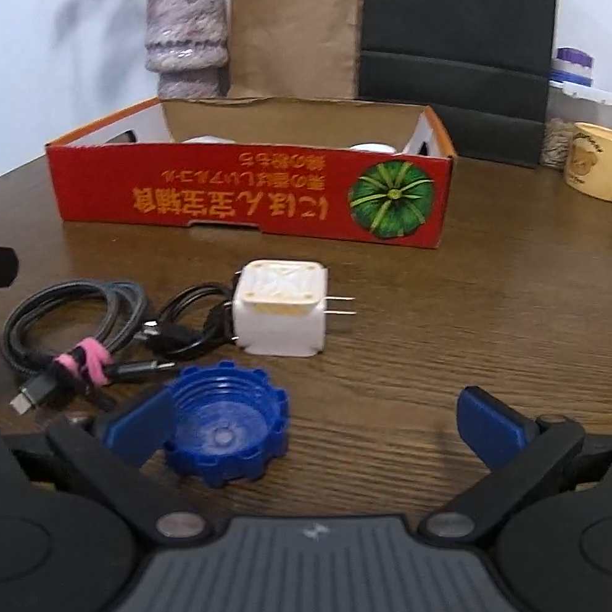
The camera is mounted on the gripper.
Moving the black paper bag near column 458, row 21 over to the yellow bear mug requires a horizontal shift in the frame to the right.
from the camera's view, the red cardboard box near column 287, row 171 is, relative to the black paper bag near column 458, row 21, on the left.
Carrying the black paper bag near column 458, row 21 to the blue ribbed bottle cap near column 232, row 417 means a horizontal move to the left in the frame.
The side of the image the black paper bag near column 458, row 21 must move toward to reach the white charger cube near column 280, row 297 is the left.
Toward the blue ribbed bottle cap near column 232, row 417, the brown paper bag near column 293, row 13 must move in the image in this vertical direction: down.
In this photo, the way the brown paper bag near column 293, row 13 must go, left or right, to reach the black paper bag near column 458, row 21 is right.
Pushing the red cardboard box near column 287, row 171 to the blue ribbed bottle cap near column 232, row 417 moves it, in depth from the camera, closer
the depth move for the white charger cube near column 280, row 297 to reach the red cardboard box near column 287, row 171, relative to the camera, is farther
